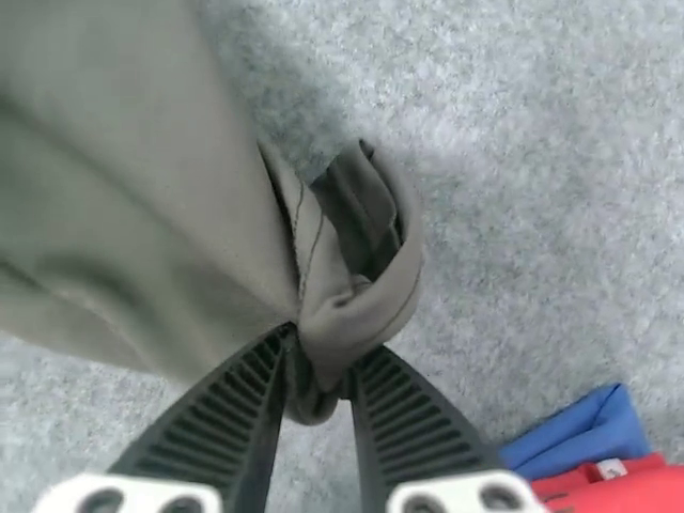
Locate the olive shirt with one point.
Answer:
[129, 192]

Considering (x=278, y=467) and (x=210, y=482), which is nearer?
(x=210, y=482)

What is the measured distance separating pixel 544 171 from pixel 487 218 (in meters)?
0.035

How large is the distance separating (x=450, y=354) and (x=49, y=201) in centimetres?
18.0

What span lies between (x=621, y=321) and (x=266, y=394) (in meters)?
0.211

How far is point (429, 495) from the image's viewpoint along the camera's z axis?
0.073 metres

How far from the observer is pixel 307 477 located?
0.225m

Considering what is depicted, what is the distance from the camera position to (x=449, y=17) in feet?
0.697

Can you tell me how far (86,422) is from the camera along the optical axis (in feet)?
0.676

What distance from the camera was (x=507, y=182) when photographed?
0.226 m

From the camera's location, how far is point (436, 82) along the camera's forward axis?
21.5cm

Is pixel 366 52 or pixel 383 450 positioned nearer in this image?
pixel 383 450

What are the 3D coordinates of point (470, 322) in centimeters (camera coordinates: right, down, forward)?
(6.3, 3.3, 23.2)

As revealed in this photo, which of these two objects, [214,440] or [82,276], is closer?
[214,440]

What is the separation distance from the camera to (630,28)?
226mm

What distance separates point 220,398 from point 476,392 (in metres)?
0.169

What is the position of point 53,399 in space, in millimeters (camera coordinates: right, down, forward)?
(-119, 61, 203)

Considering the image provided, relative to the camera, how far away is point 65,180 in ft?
0.574
